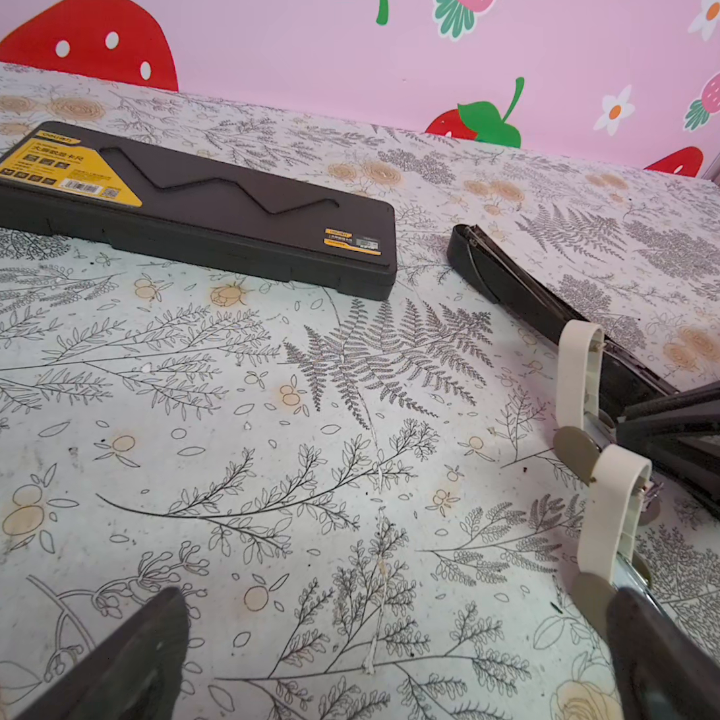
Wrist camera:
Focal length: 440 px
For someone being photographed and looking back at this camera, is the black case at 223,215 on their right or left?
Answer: right
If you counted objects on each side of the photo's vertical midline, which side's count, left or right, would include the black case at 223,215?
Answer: left
